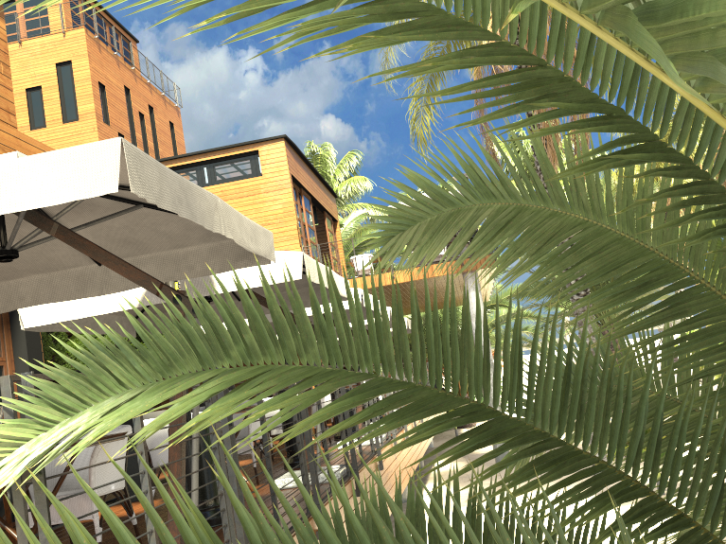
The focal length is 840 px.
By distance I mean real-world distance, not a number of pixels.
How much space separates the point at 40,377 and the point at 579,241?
1591 millimetres

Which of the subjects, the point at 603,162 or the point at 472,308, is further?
the point at 472,308

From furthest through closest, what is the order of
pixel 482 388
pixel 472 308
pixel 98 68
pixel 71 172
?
pixel 98 68 > pixel 472 308 > pixel 71 172 > pixel 482 388

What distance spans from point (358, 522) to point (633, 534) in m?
0.64

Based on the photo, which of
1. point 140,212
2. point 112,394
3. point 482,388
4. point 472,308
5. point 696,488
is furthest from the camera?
point 472,308

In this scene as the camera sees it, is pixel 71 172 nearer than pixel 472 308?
Yes

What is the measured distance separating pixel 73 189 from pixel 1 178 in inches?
11.6

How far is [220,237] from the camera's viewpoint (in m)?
5.51

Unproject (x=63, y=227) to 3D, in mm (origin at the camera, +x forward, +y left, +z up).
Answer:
(4429, 1578, 234)

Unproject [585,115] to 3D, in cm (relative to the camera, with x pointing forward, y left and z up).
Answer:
(1647, -436, 306)

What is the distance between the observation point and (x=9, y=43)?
102 feet

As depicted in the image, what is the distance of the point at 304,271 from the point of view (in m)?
8.42

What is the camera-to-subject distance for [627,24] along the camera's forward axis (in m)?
0.45

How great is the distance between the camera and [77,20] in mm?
33798

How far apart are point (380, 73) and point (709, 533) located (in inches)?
40.7

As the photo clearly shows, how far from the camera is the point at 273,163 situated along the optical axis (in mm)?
20972

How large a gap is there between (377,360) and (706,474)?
699 millimetres

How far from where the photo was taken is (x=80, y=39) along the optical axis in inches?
1214

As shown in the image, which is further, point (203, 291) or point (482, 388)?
point (203, 291)

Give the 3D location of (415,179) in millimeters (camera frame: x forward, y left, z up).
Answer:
(3035, -188, 335)

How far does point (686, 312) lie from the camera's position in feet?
6.78

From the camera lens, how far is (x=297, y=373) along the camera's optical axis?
6.02 ft

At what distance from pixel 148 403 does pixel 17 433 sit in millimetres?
520
